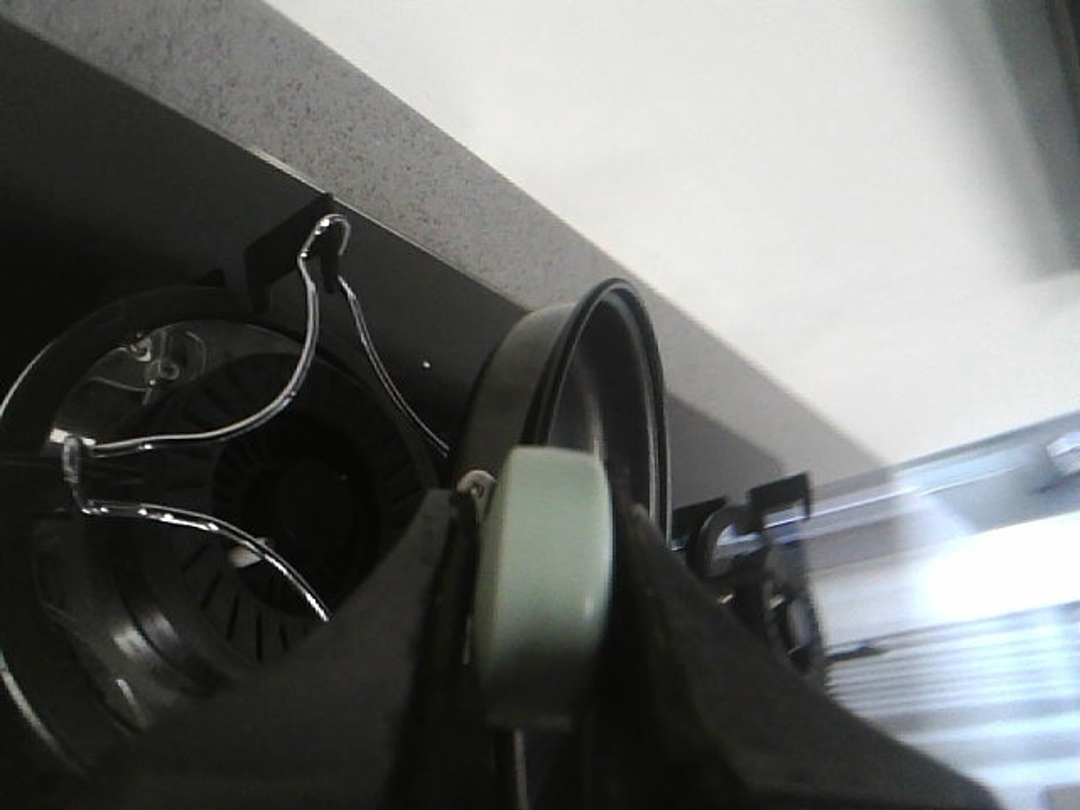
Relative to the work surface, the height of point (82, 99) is 0 mm.
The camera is 265 mm above the work surface.
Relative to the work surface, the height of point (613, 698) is 210 mm.
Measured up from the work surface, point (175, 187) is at 0 mm.
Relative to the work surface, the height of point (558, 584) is 210 mm.
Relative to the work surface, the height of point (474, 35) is 63 mm.
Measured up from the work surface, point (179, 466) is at 39 mm.
